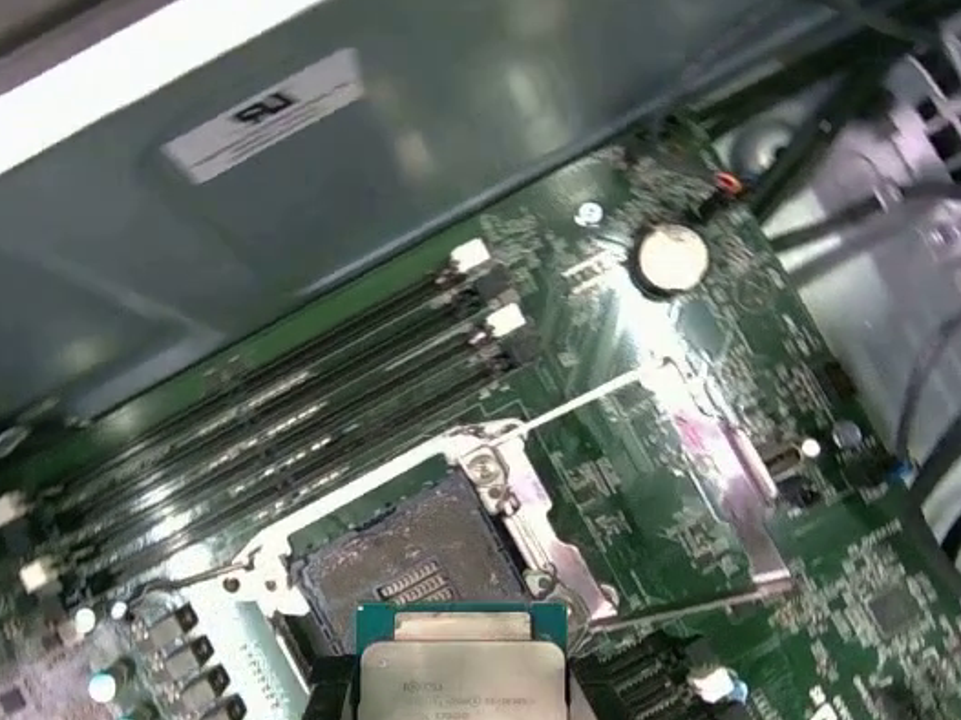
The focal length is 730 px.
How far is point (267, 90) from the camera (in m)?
0.101
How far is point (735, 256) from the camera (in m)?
0.217
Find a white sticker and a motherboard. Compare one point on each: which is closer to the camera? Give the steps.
White sticker: at (318, 90), depth ≈ 10.8 cm
Motherboard: at (581, 404), depth ≈ 21.6 cm
Compare the depths: 10.8 < 21.6
Answer: white sticker
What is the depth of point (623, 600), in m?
0.214
